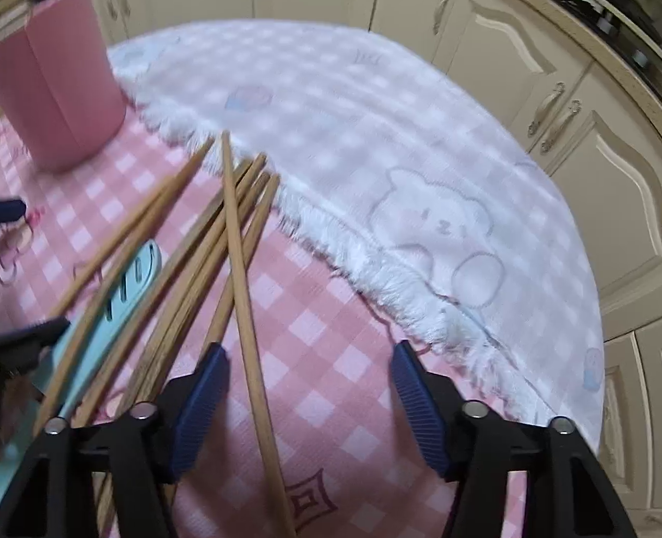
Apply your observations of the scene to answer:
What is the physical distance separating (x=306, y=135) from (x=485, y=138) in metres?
0.127

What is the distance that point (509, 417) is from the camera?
0.126 meters

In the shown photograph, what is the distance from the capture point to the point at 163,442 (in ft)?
0.210

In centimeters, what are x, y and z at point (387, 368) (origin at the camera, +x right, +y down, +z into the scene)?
(2.4, 4.2, 13.1)

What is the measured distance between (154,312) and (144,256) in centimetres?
2.8

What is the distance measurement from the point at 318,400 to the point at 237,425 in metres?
0.034

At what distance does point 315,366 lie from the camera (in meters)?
0.128

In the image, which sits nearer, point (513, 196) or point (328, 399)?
point (328, 399)

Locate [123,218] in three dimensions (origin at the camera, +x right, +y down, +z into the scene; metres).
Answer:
(-0.108, -0.027, 0.143)

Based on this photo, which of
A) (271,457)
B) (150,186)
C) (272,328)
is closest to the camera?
(271,457)

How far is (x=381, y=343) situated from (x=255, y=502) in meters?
0.086

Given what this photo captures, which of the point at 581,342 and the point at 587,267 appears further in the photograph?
the point at 587,267

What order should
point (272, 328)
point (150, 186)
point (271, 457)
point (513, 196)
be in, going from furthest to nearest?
point (513, 196)
point (150, 186)
point (272, 328)
point (271, 457)

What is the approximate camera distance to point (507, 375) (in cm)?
13.1

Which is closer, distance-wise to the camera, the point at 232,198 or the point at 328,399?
the point at 328,399

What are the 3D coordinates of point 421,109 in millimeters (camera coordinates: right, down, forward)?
(64, -110, 199)

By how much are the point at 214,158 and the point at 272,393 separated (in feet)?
0.409

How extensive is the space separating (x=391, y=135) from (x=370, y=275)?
9.7cm

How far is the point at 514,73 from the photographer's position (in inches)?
19.61

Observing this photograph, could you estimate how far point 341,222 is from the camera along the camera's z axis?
15.2 cm

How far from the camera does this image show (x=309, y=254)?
147mm

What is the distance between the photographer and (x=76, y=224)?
0.451 ft

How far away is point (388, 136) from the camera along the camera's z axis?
0.183 meters
